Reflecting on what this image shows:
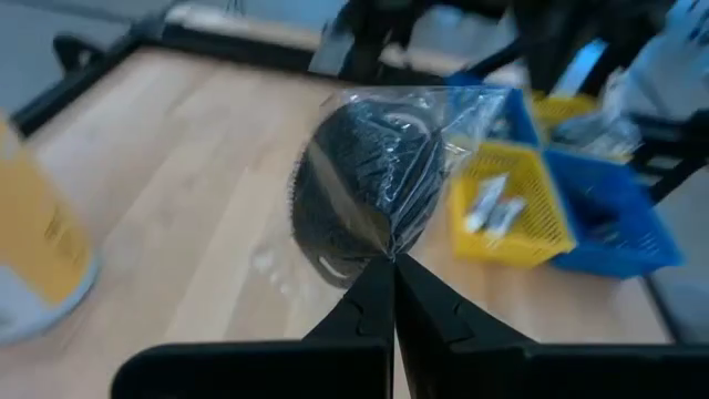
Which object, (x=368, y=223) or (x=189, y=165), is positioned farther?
(x=189, y=165)

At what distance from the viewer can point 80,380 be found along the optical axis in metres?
0.259

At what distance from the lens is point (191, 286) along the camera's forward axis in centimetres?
32.0

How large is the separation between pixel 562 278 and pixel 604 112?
257 millimetres

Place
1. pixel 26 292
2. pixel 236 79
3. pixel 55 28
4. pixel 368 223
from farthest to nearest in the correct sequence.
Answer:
1. pixel 55 28
2. pixel 236 79
3. pixel 26 292
4. pixel 368 223

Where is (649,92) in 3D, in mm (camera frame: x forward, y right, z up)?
(2633, 2167, 821)

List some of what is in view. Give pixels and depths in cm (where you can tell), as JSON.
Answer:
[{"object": "yellow basket", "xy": [532, 237]}, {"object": "wrapped dark comb packet", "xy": [366, 183], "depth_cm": 12.0}]

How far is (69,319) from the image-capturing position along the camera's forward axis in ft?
0.940

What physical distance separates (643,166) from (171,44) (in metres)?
0.814

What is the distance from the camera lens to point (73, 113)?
449mm

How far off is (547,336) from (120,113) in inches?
22.03

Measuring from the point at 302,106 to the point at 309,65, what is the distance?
91mm

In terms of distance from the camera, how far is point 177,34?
58.5 centimetres

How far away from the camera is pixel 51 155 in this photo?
398 mm

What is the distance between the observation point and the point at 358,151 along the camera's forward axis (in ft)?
0.423

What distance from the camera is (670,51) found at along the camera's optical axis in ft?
10.675

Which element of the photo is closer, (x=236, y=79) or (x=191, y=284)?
(x=191, y=284)

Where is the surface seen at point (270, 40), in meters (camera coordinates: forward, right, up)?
(0.620, -0.150, 0.283)
